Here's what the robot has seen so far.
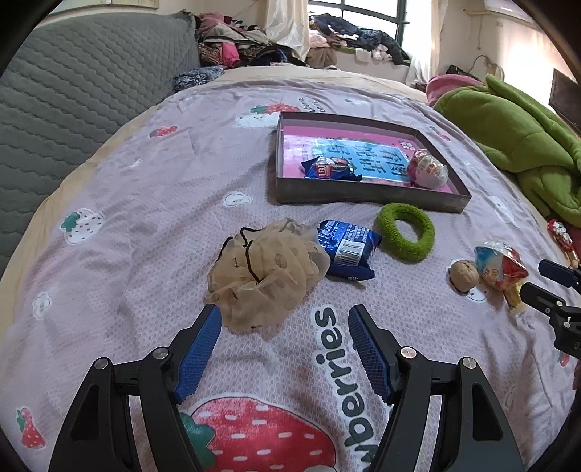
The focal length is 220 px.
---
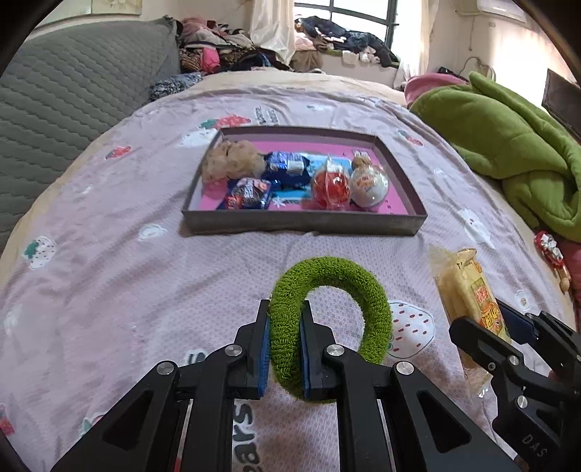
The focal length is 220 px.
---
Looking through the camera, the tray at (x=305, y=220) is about 243 mm away.
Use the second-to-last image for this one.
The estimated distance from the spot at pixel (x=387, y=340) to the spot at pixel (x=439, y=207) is 276 mm.
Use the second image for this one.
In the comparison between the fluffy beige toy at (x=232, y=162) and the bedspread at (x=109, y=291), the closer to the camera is the bedspread.
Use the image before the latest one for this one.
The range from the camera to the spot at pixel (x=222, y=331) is 159 mm.
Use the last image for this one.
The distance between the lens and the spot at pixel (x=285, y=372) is 91 mm.
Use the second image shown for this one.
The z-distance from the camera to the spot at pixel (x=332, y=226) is 249 mm.
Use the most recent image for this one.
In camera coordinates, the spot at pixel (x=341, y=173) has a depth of 245 mm.
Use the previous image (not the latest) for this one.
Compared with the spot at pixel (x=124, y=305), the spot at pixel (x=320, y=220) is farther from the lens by 81 mm.
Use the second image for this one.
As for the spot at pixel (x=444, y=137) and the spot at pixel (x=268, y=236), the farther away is the spot at pixel (x=444, y=137).
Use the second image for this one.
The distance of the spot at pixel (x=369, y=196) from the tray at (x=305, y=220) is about 83 mm.
